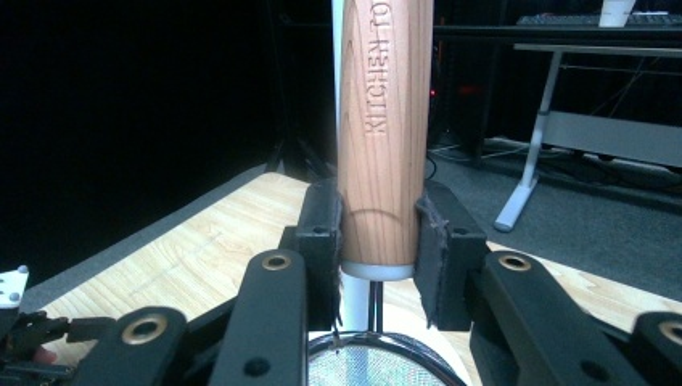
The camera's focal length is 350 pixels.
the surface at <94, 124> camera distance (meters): 1.07
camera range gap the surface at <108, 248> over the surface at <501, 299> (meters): 1.19
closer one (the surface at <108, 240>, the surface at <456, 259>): surface at <456, 259>
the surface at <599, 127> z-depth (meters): 1.38
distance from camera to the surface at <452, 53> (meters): 1.98
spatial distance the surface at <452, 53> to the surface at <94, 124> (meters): 1.77
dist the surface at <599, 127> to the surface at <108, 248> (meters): 1.93
